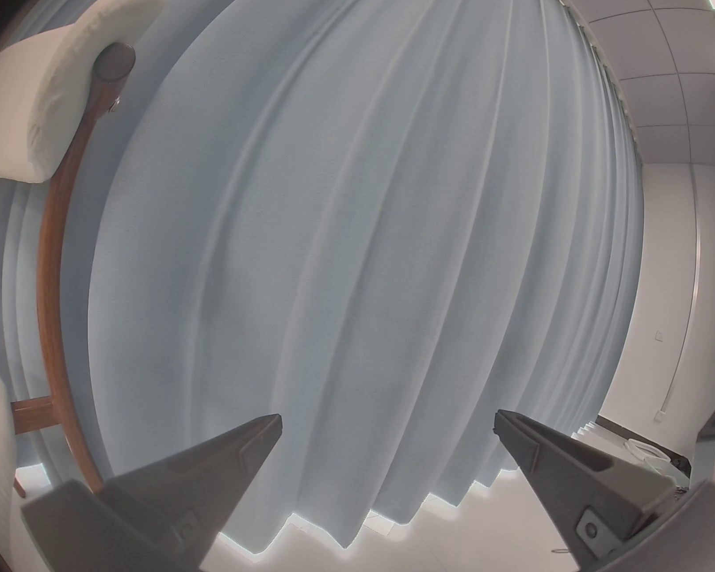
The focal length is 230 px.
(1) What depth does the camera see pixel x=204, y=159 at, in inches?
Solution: 9.0in
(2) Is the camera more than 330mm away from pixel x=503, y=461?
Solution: yes
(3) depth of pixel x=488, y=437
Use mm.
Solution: 470mm
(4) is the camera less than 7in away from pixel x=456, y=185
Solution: no
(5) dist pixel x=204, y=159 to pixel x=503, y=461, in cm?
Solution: 106.7cm
